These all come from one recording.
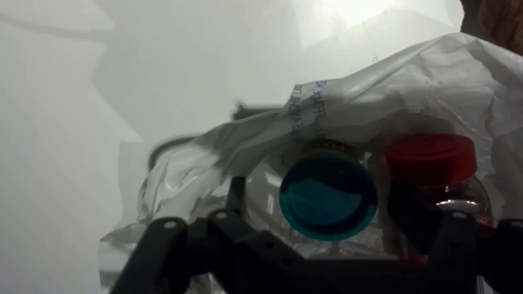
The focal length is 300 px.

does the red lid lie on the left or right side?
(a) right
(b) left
a
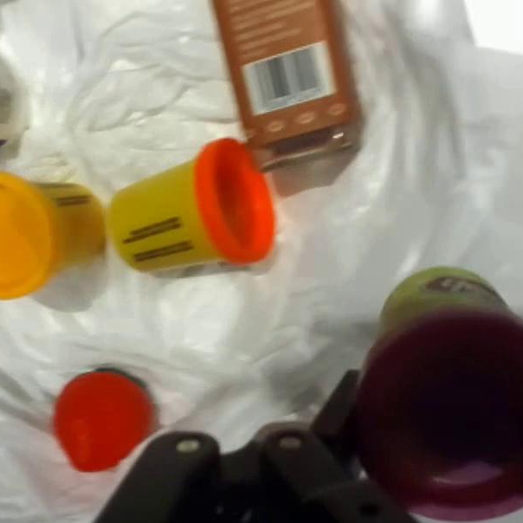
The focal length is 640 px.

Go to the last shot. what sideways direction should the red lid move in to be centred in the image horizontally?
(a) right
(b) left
a
